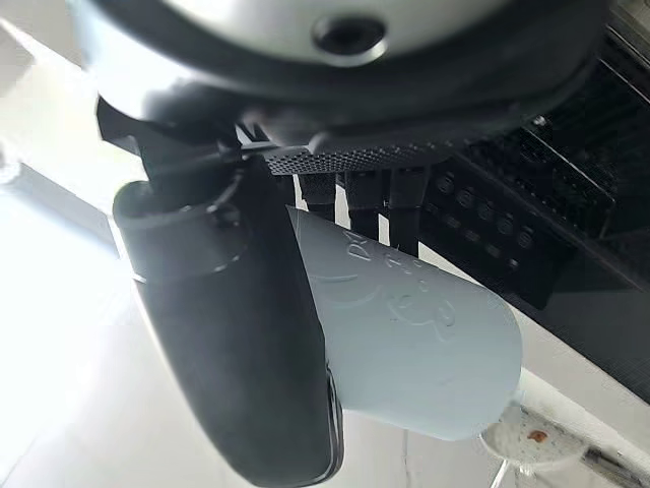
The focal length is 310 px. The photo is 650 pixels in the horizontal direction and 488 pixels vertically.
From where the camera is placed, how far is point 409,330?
10.7 cm

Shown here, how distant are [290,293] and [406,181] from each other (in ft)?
0.307

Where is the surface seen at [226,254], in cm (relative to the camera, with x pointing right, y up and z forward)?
(-1.8, 0.0, 5.8)

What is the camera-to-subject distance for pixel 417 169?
135 millimetres

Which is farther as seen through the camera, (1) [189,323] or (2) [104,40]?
(1) [189,323]

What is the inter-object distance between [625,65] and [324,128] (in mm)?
544

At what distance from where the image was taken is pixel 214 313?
2.41 inches

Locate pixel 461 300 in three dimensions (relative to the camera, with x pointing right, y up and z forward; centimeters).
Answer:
(5.4, -1.8, 12.0)

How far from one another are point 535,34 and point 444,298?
0.090 metres

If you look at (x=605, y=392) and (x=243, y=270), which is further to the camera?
(x=605, y=392)

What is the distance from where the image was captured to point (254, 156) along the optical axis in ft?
0.200

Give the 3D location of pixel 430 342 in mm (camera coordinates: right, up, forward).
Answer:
(38, -31, 110)

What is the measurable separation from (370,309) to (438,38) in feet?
0.256

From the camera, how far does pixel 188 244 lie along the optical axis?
5.6 cm

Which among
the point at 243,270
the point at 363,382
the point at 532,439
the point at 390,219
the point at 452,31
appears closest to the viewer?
the point at 452,31

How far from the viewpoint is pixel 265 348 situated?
6.7cm

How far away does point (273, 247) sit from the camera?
65 mm

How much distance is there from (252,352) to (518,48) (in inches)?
2.72

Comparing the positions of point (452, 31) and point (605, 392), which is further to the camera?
point (605, 392)

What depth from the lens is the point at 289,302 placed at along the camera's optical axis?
7.0 cm

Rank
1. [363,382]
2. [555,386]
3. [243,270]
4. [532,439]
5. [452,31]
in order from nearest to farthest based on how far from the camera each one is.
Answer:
[452,31] < [243,270] < [363,382] < [555,386] < [532,439]

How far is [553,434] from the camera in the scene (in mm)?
503

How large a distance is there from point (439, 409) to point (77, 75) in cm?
29.9
